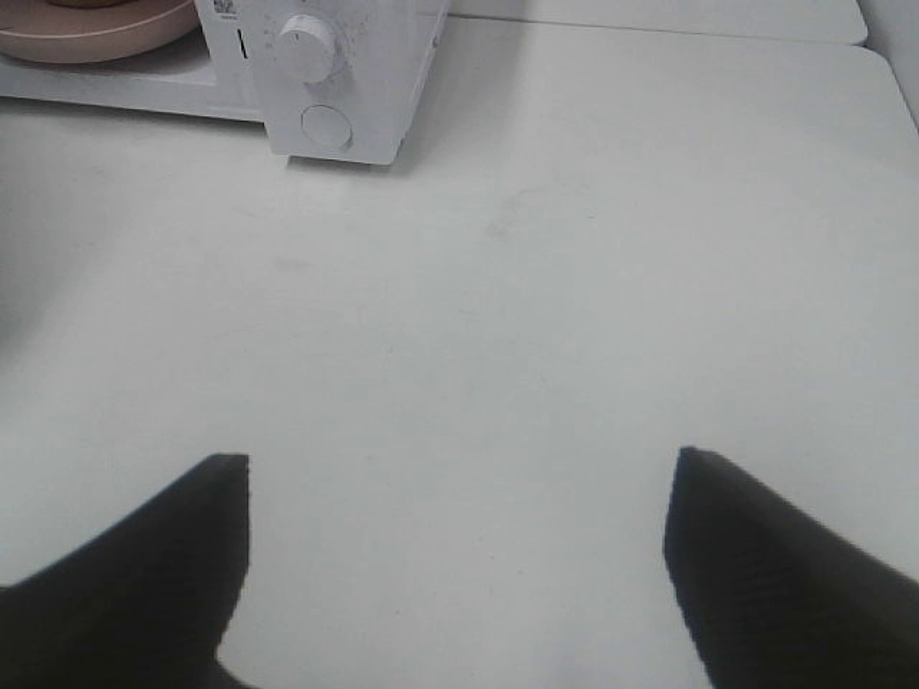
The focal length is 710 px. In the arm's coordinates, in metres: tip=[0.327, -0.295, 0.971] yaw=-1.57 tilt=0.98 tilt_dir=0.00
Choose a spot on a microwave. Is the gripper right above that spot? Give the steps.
Microwave: pixel (351, 71)
Where the gripper would land: below the image
Gap right in the image ≈ -0.063 m
Gap up in the image ≈ 0.354 m
Image right, in the arm's axes = (cos(yaw), sin(yaw)) = (cos(-1.57), sin(-1.57)) = (0.001, -1.000)
Image up, in the arm's axes = (-sin(yaw), cos(yaw)) = (1.000, 0.001)
Move = gap right × image right + gap up × image up = -0.063 × (0.001, -1.000) + 0.354 × (1.000, 0.001) = (0.354, 0.063) m
New position = tip + move = (0.327, -0.295) + (0.354, 0.063) = (0.681, -0.232) m
Distance to move = √(0.354² + 0.063²) = 0.360 m
Lined up (within 0.02 m)? 0.360 ≥ 0.02, so no
